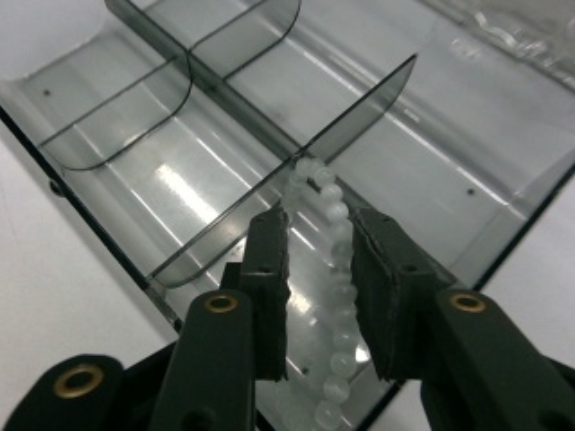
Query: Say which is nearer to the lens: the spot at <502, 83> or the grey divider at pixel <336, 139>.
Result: the grey divider at pixel <336, 139>
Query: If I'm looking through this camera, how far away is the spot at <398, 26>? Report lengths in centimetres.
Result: 18cm
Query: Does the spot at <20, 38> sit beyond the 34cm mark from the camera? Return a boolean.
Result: false
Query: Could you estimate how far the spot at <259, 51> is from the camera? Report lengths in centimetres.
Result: 17cm
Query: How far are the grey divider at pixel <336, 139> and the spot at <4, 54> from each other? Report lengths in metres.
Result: 0.16m
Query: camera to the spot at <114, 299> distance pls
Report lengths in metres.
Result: 0.13m
